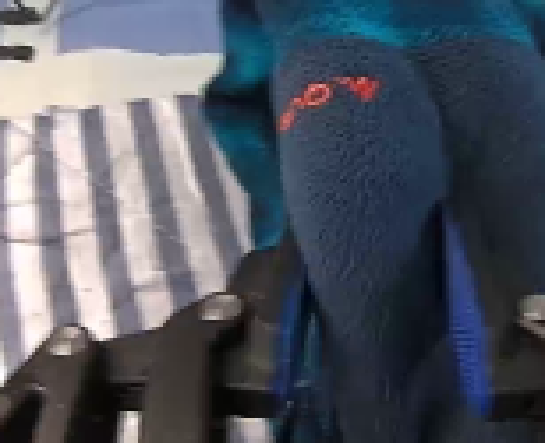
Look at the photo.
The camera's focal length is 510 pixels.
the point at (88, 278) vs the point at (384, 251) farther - the point at (88, 278)
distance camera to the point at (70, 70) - 23 cm
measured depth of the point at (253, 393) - 8 cm
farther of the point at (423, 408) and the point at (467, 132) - the point at (467, 132)
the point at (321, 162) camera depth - 10 cm
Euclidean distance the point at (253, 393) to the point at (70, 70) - 21 cm
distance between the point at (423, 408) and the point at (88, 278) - 14 cm
